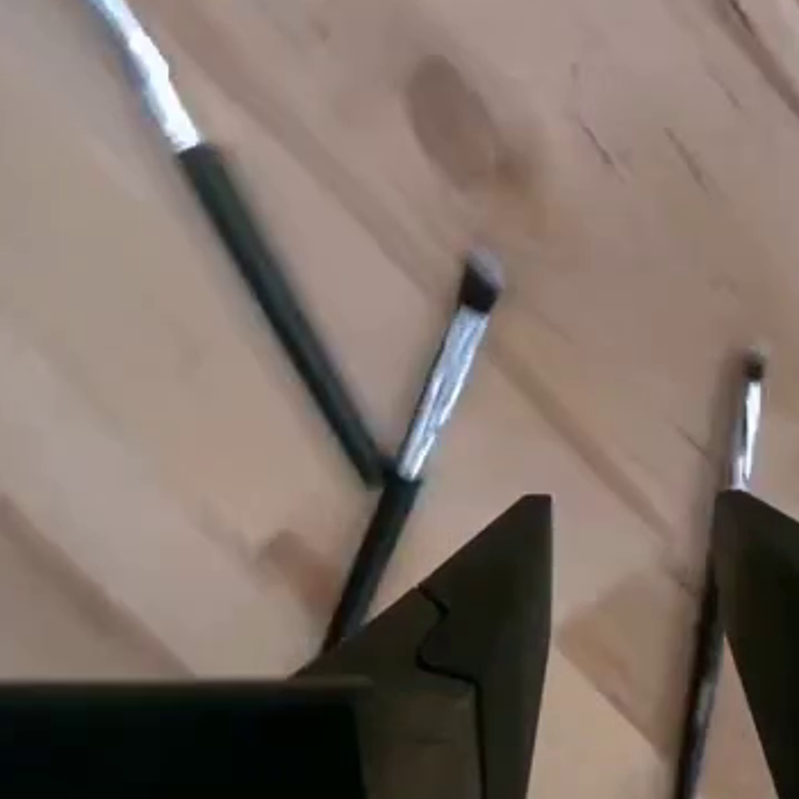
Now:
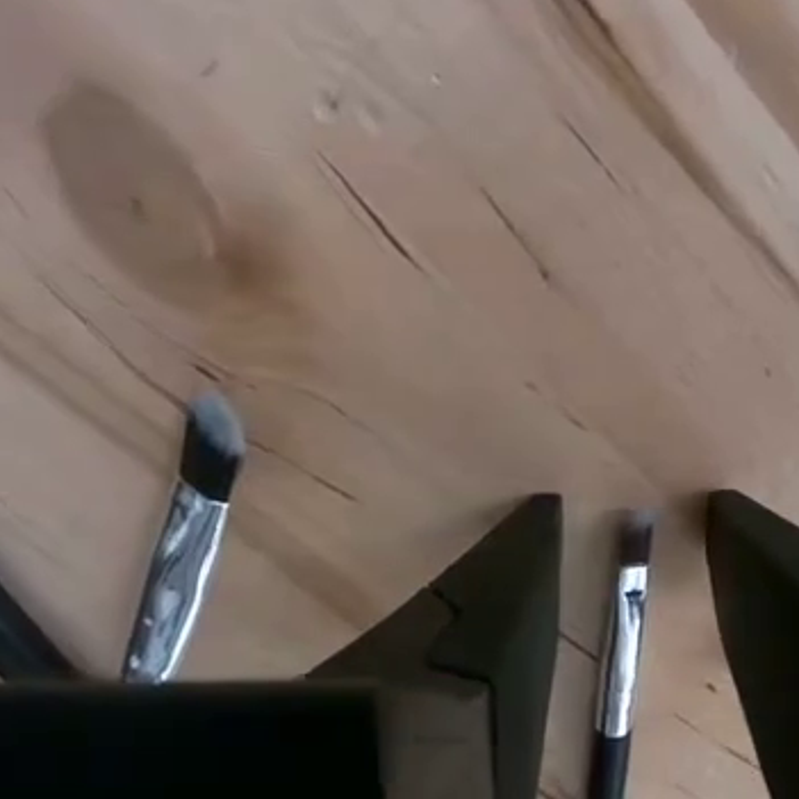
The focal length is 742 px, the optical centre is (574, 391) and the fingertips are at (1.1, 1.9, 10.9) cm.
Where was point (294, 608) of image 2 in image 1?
[515, 410]
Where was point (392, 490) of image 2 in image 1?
[588, 330]
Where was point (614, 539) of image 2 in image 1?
[741, 366]
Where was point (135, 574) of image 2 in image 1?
[417, 376]
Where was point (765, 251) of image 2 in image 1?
out of view
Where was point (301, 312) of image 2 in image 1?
[546, 204]
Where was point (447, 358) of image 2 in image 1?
[633, 238]
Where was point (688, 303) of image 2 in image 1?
[796, 205]
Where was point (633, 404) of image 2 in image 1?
[756, 273]
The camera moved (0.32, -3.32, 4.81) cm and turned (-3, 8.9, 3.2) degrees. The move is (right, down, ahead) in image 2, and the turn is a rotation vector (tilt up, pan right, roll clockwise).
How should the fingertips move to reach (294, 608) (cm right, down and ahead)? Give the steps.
In image 1: (515, 410)
Lens distortion: small
Without the rotation = (515, 410) rotated by (3, -8.9, -3.2) degrees = (397, 378)
Disparity in y = 378 - 608 = -230 px
Pixels from centre = 378 - 391 = -13 px
Depth = (focal length * move down - pixels from centre * move ahead) / disparity = (742 * (-3.32) - (-13) * 4.81) / (-230) = (-2463.44 - (-62.53)) / (-230) = -2400.91 / (-230) = 10.4 cm
Right of the camera = (x - centre x) * depth / focal length = (294 - 574) * 10.4 / 742 = -3.9 cm
Down from the camera = (y - centre y) * depth / focal length = (608 - 391) * 10.4 / 742 = 3.0 cm
From the fingertips = (right, down, depth) - fingertips = (-3.9, 3.0, 10.4) - (1.1, 1.9, 10.9) = (-5.0, 1.1, -0.5) cm
Would closing now pinch that exact spot? no
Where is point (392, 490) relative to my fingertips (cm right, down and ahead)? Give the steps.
In image 1: (588, 330)
Lens distortion: small
Without the rotation = (588, 330) rotated by (3, -8.9, -3.2) degrees = (467, 292)
Disparity in y = 292 - 490 = -198 px
Pixels from centre = 292 - 391 = -99 px
Depth = (focal length * move down - pixels from centre * move ahead) / disparity = (742 * (-3.32) - (-99) * 4.81) / (-198) = (-2463.44 - (-476.19)) / (-198) = -1987.25 / (-198) = 10.0 cm
Right of the camera = (x - centre x) * depth / focal length = (392 - 574) * 10.0 / 742 = -2.5 cm
Down from the camera = (y - centre y) * depth / focal length = (490 - 391) * 10.0 / 742 = 1.3 cm
From the fingertips = (right, down, depth) - fingertips = (-2.5, 1.3, 10.0) - (1.1, 1.9, 10.9) = (-3.6, -0.6, -0.9) cm
Would closing now pinch that exact spot? maybe
